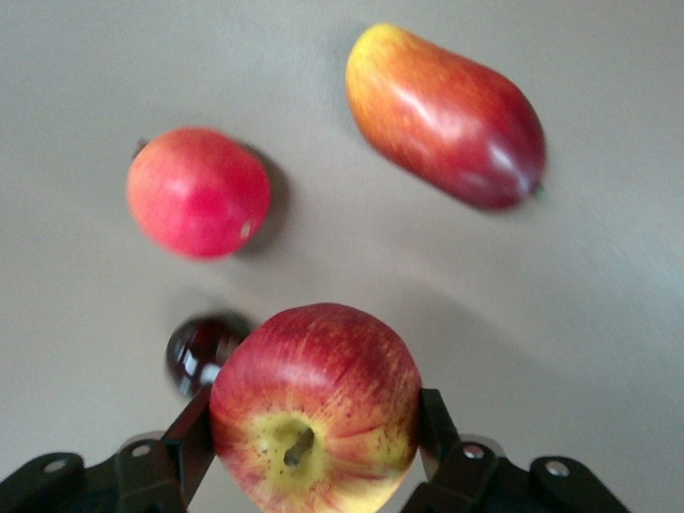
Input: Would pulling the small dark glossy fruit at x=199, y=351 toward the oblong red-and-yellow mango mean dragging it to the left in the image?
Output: No.
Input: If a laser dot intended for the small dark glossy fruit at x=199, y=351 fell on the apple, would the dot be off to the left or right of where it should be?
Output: Right.
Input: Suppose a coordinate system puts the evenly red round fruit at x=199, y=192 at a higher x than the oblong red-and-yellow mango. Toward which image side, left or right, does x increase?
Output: Left.
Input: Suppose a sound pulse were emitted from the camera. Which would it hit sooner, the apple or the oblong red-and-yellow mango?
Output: The apple.
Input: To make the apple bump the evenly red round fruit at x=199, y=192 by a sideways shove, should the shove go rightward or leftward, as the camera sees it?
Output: Leftward.
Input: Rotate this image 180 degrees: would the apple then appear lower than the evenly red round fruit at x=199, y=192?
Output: No.
